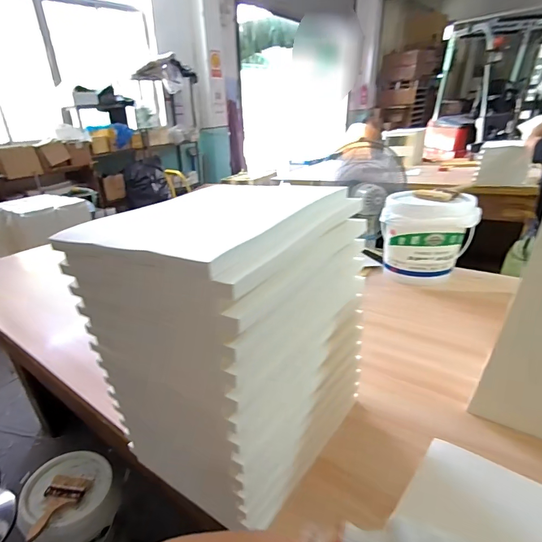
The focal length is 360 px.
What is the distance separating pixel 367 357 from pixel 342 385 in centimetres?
20.5

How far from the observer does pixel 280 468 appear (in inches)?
19.62

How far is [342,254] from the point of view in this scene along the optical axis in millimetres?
572

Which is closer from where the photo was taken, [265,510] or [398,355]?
[265,510]

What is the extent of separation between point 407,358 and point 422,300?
0.41 metres

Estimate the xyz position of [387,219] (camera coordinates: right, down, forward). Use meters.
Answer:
(0.360, -0.146, 1.243)

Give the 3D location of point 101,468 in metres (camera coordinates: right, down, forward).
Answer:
(-0.498, 0.585, 0.933)

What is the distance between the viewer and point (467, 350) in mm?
877

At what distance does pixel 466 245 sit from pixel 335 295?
2.768 ft

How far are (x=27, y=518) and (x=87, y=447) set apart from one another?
2.870 ft

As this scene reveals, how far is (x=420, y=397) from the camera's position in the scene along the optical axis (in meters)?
0.74

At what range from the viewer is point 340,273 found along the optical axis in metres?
0.57

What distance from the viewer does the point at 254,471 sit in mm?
431

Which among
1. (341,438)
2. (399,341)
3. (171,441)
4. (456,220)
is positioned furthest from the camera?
(456,220)

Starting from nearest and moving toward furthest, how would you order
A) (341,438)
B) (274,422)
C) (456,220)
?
(274,422)
(341,438)
(456,220)

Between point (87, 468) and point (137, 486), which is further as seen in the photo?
point (137, 486)

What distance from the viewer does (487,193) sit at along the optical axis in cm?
121.8

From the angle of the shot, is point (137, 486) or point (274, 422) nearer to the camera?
point (274, 422)

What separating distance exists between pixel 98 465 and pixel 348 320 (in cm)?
86.8

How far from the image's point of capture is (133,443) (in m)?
0.59

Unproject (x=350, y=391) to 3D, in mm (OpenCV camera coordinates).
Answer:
(151, 236, 687)

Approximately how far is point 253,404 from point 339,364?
249mm

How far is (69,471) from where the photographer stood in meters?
0.92
